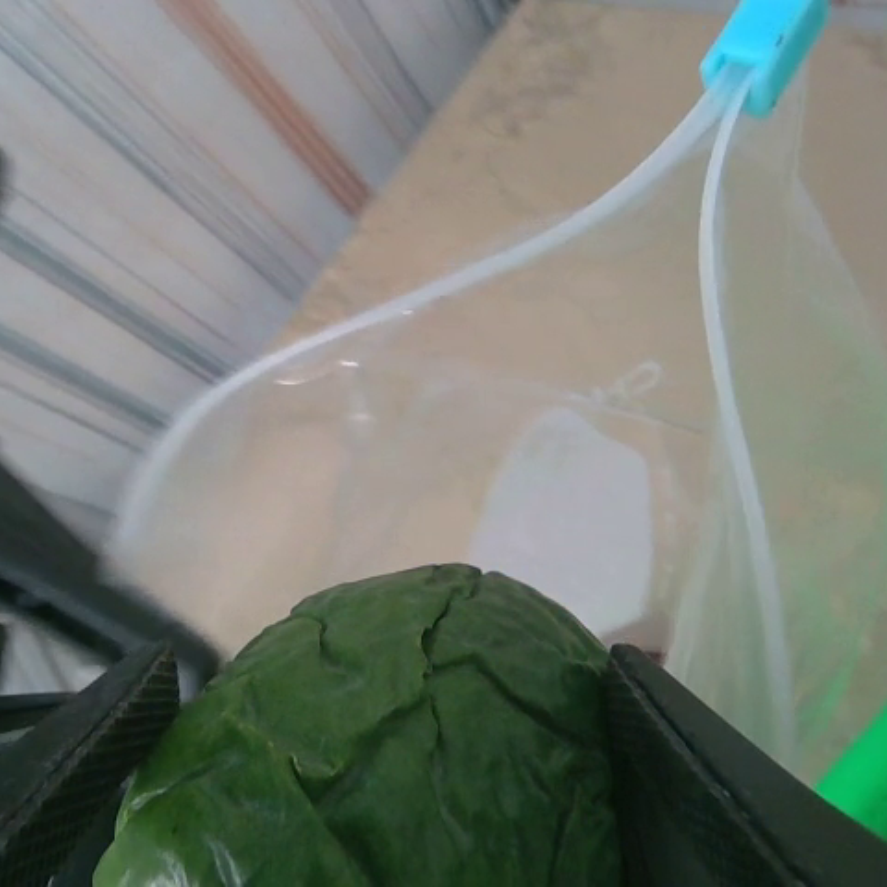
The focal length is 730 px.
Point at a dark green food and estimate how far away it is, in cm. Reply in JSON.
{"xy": [403, 734], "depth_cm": 7.9}
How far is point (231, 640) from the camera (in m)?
0.56
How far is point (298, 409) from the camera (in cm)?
61.6
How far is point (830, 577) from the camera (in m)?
0.37
